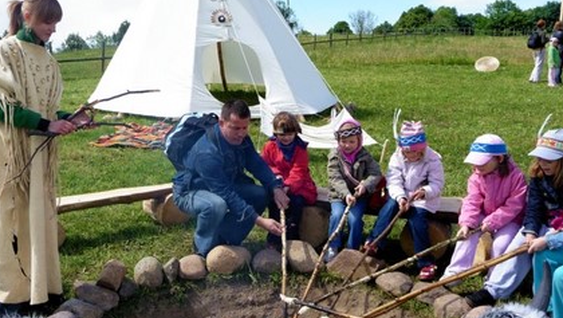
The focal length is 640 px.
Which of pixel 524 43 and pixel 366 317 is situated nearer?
pixel 366 317

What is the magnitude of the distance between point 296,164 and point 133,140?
12.9ft

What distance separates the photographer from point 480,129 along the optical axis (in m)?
9.47

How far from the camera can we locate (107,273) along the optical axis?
372 cm

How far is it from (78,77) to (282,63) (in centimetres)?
1052

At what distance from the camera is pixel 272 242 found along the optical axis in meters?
4.50

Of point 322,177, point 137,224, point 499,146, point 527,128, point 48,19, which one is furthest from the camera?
point 527,128

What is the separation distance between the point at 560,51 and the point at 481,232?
1164cm

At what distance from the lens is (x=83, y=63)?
21.4 m

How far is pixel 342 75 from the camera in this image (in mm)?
17299

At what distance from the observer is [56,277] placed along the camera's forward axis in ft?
11.7

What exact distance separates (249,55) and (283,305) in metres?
7.84

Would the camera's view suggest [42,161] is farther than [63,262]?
No

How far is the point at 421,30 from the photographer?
33005 millimetres

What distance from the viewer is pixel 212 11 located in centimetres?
896

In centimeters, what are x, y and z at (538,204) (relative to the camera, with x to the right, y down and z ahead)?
(154, 28, 399)

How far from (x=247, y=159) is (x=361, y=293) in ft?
3.94

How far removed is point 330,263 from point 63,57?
860 inches

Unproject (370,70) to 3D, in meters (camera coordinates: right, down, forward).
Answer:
(2.53, -2.52, 18.62)

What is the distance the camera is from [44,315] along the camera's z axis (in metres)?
3.53

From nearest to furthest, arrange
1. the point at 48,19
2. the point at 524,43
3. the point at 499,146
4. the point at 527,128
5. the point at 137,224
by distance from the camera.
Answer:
the point at 48,19, the point at 499,146, the point at 137,224, the point at 527,128, the point at 524,43

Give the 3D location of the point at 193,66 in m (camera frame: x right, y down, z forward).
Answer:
(-1.19, -1.25, 8.66)
